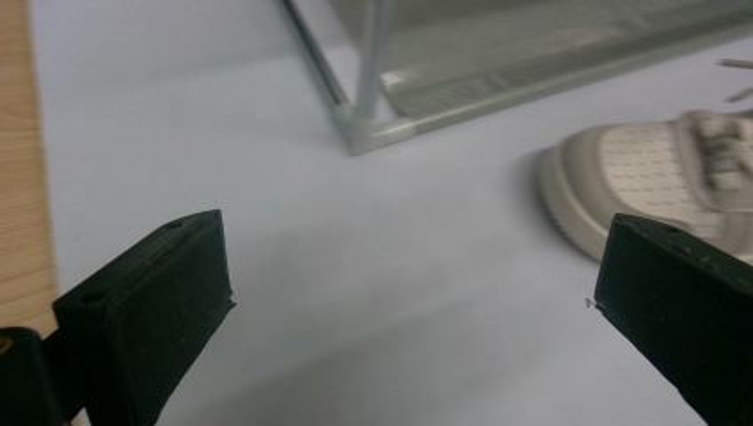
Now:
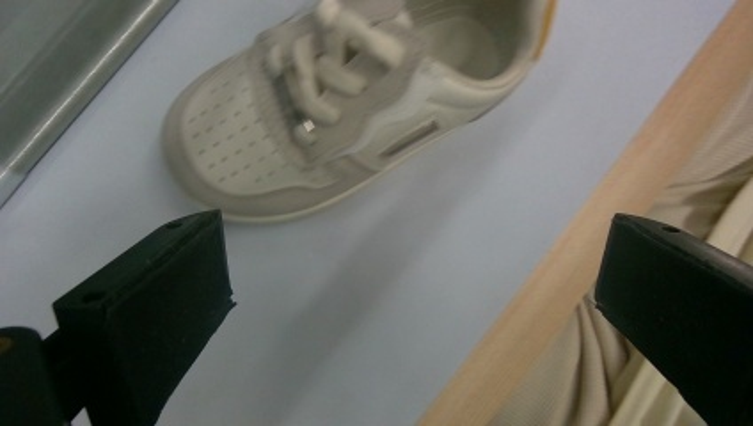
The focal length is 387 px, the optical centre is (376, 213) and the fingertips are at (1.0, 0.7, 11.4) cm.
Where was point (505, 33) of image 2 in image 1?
out of view
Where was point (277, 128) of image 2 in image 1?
[692, 172]
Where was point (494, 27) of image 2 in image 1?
out of view
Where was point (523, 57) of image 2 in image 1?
out of view
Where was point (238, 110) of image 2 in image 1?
[655, 150]
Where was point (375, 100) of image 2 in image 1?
out of view
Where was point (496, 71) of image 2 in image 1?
out of view
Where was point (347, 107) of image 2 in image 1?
out of view
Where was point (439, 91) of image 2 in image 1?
out of view
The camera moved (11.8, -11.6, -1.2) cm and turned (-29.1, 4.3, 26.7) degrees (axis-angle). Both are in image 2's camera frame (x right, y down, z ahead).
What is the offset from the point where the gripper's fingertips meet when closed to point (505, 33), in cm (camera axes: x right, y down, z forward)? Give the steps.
In image 1: out of view, so can't triangulate
Depth by eye ≈ 14.8 cm
Right of the camera = (x - centre x) × depth / focal length = (505 - 376) × 14.8 / 387 = 4.9 cm
Down from the camera = (y - centre y) × depth / focal length = (33 - 213) × 14.8 / 387 = -6.9 cm
Offset = (right, down, depth) - fingertips = (4.9, -6.9, 14.8) - (1.0, 0.7, 11.4) = (3.9, -7.6, 3.4) cm
Is that point where the fingertips would close? no
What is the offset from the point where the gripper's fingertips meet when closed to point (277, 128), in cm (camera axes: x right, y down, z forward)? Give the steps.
In image 1: (692, 172)
Lens distortion: small
Without the rotation = (692, 172) rotated by (29.1, -4.3, -26.7) degrees = (624, -230)
Shift in y = -230 - 128 = -358 px
Pixels from centre = -230 - 213 = -443 px
Depth = (focal length × move down - pixels from centre × move ahead) / shift = (387 × (-11.6) - (-443) × (-1.2)) / (-358) = (-4489.2 - 531.6) / (-358) = -5020.8 / (-358) = 14.0 cm
Right of the camera = (x - centre x) × depth / focal length = (277 - 376) × 14.0 / 387 = -3.6 cm
Down from the camera = (y - centre y) × depth / focal length = (128 - 213) × 14.0 / 387 = -3.1 cm
Offset = (right, down, depth) - fingertips = (-3.6, -3.1, 14.0) - (1.0, 0.7, 11.4) = (-4.6, -3.8, 2.6) cm
Is that point where the fingertips would close? no
